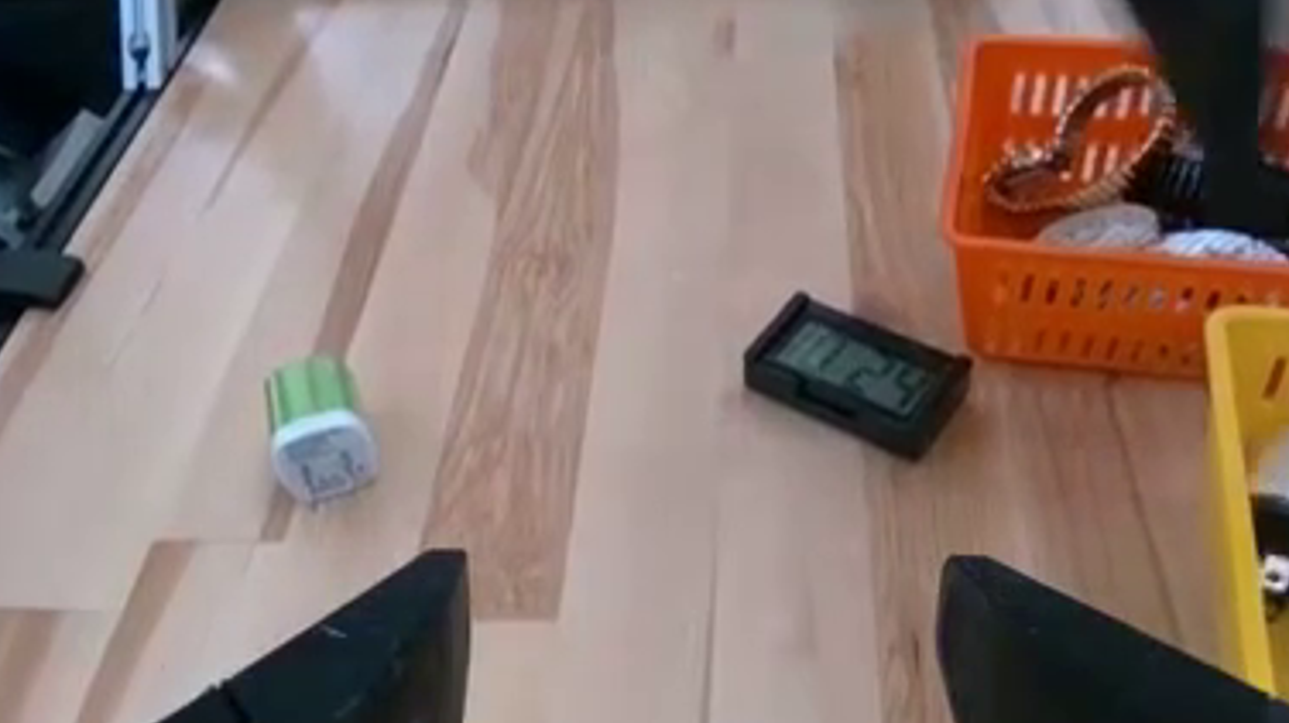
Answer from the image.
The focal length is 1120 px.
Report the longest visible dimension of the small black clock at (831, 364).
Looks like 6 centimetres.
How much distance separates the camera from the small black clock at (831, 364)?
Estimated at 35 centimetres.
